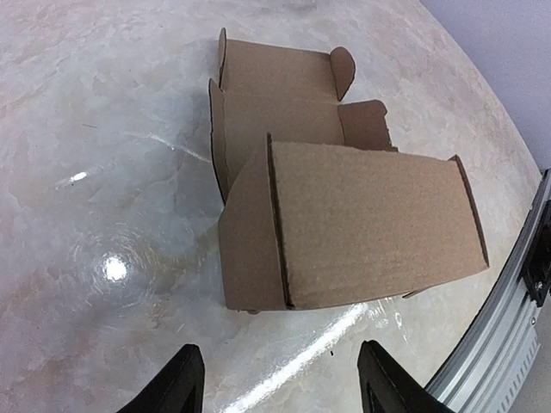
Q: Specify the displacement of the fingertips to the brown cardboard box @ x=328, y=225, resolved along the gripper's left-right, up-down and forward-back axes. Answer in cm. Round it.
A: 2 centimetres to the right; 4 centimetres up; 3 centimetres forward
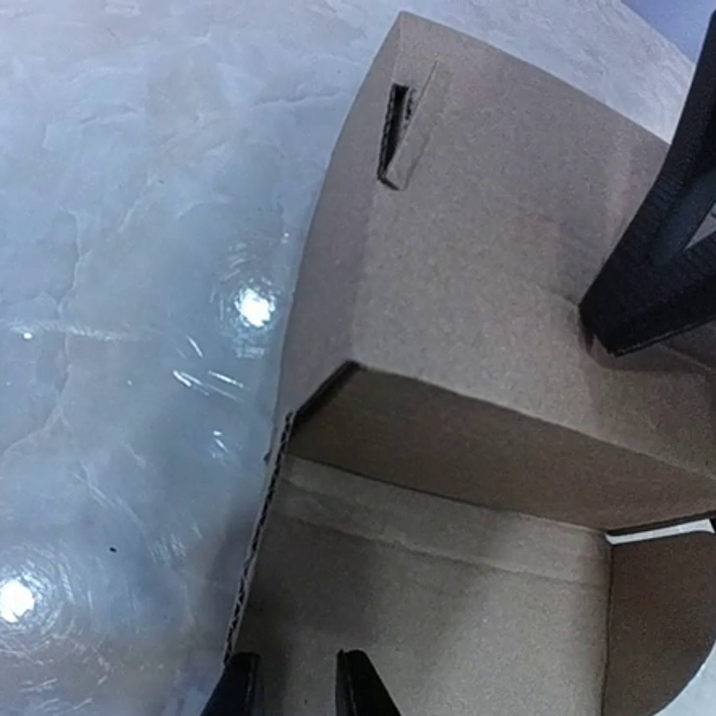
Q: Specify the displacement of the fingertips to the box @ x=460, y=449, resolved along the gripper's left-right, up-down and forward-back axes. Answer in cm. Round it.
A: 3 centimetres to the right; 3 centimetres up; 3 centimetres forward
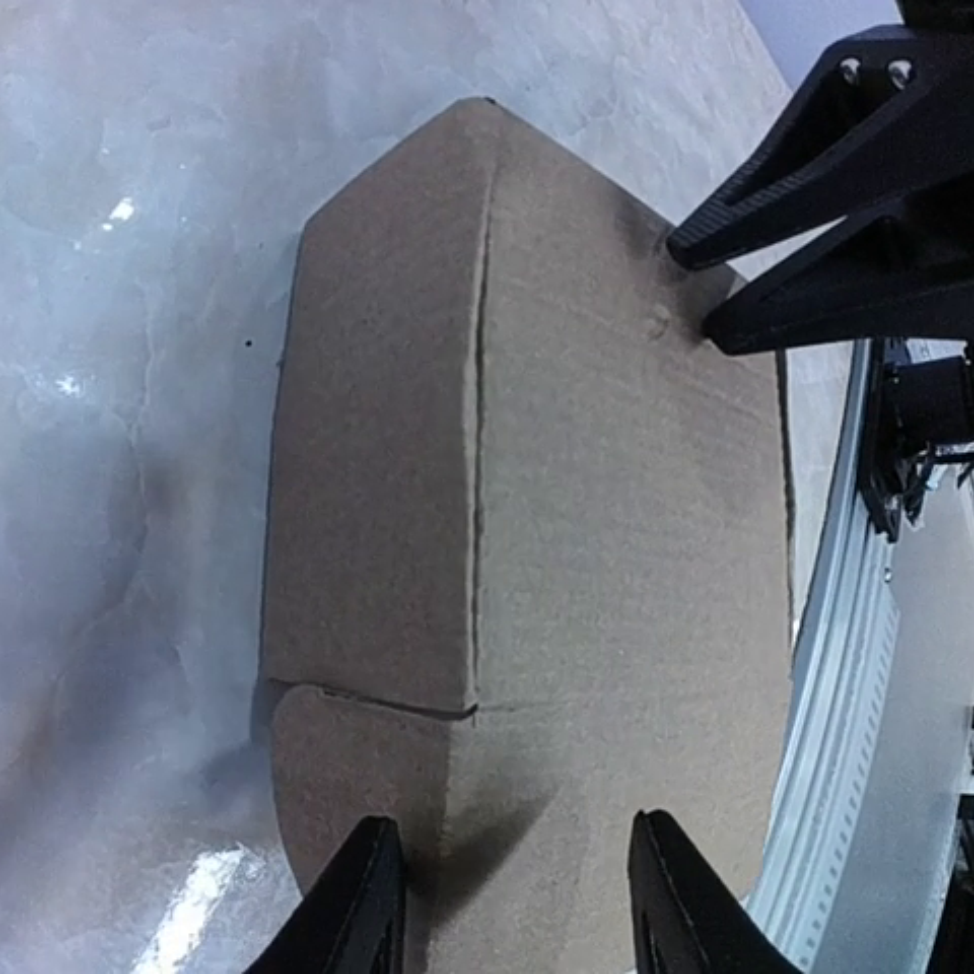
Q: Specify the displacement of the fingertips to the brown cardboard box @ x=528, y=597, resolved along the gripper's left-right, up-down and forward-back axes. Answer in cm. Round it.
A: 0 centimetres to the right; 3 centimetres up; 3 centimetres forward
